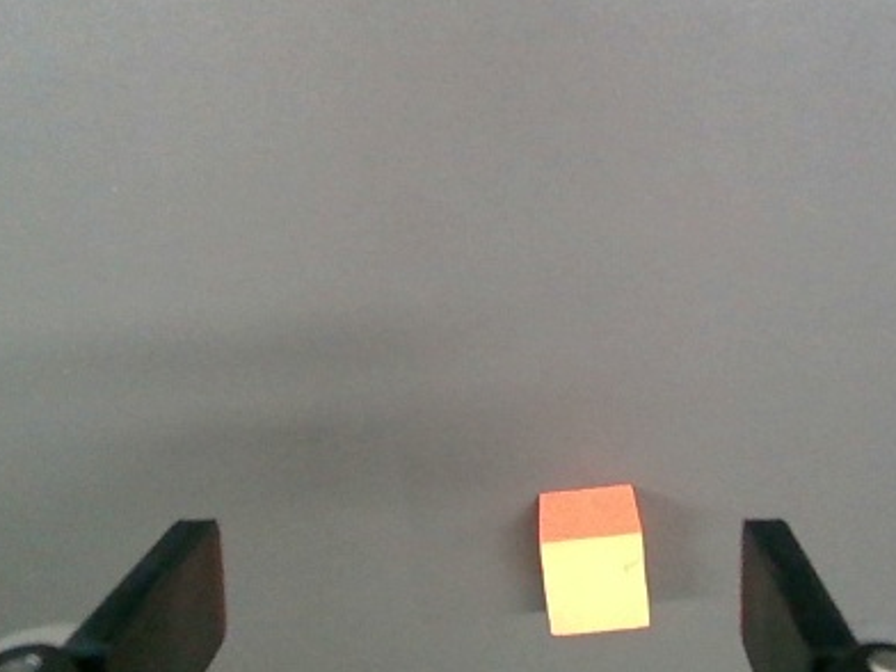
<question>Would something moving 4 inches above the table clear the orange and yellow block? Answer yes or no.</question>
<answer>Yes</answer>
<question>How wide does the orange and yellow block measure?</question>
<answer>2.4 inches</answer>
